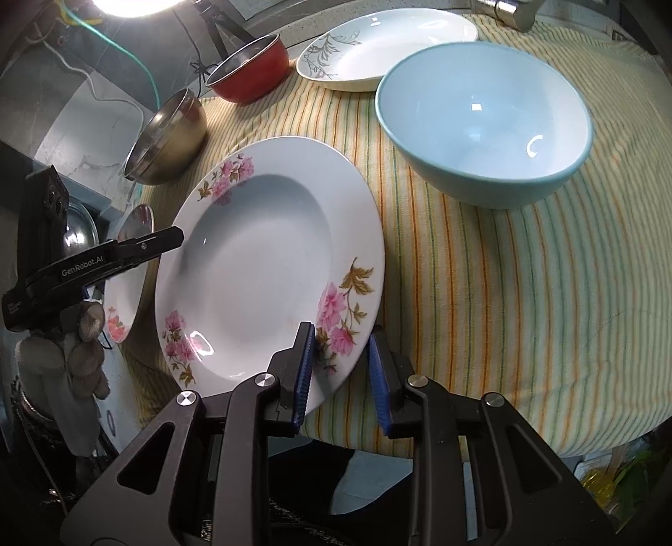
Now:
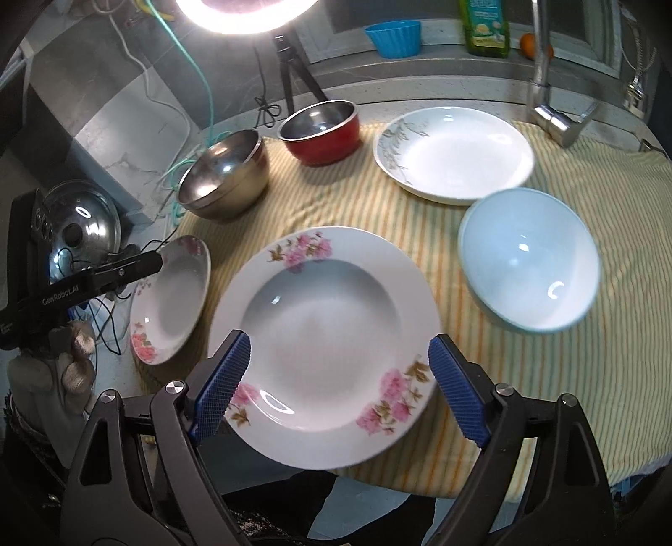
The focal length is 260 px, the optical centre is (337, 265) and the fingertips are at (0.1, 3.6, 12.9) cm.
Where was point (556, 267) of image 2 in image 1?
[531, 123]
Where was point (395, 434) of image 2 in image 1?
[339, 374]
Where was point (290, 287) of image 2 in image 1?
[220, 221]
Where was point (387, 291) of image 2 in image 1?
[312, 191]
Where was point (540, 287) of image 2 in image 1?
[514, 149]
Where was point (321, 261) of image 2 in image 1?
[244, 182]
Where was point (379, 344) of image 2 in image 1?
[314, 259]
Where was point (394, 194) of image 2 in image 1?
[324, 100]
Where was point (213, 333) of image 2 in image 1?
[156, 292]
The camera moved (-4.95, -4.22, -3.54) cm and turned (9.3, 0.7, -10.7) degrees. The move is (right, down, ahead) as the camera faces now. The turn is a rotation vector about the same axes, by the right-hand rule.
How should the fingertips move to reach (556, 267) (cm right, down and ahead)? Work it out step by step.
In image 1: (531, 123)
Lens distortion: too large to triangulate
Depth by eye ~ 14.5 cm
Right of the camera ~ 16.7 cm
Down from the camera ~ 0.2 cm
From the fingertips = (right, down, depth) - fingertips = (16.7, 0.2, 14.5) - (0.1, 3.6, 12.9) = (16.6, -3.4, 1.6) cm
Is that point where the fingertips would close? no
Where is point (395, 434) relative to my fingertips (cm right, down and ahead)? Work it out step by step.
In image 1: (339, 374)
Lens distortion: too large to triangulate
Depth by eye ~ 14.0 cm
Right of the camera ~ 3.8 cm
Down from the camera ~ 11.0 cm
From the fingertips = (right, down, depth) - fingertips = (3.8, 11.0, 14.0) - (0.1, 3.6, 12.9) = (3.7, 7.4, 1.1) cm
Is that point where the fingertips would close? no
